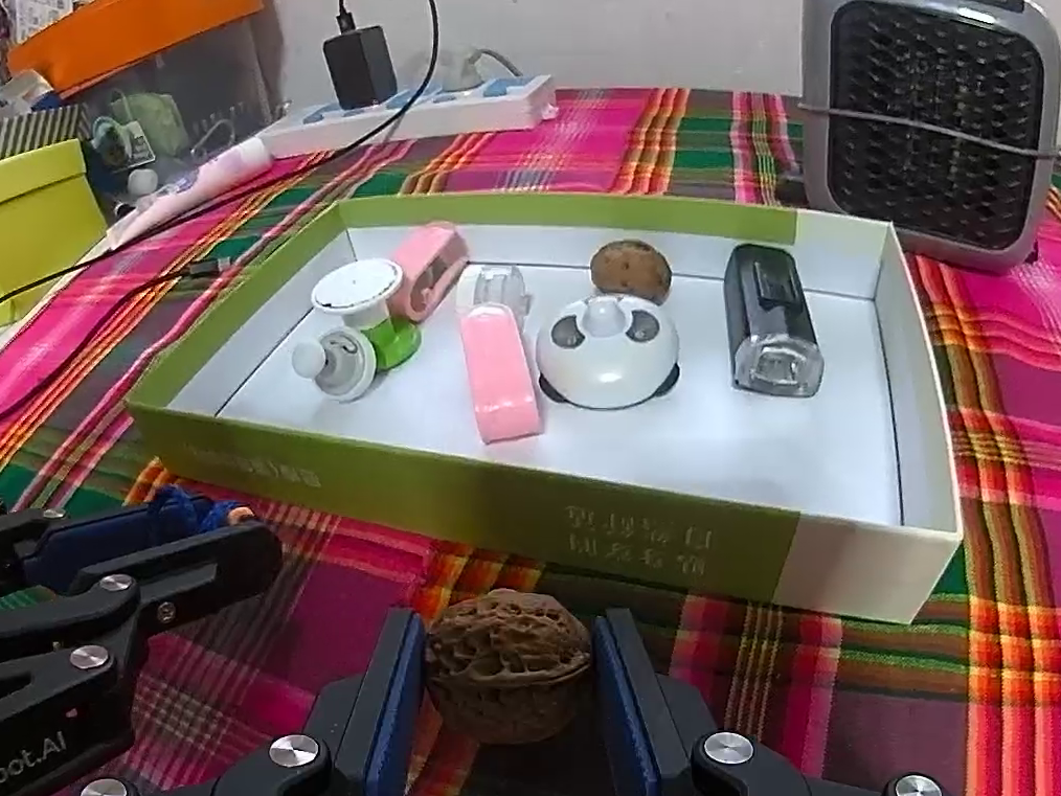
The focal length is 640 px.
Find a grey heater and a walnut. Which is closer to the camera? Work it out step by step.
Grey heater: at (927, 68), depth ≈ 17.4 cm
Walnut: at (625, 266), depth ≈ 21.6 cm
Depths: 17.4 < 21.6
Closer to the camera: grey heater
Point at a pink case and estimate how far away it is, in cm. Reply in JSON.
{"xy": [497, 361], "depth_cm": 18.8}
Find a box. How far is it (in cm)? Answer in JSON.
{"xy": [713, 450], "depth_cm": 18.0}
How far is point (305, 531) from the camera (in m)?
0.185
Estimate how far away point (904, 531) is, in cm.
11.2
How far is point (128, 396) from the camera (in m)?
0.188
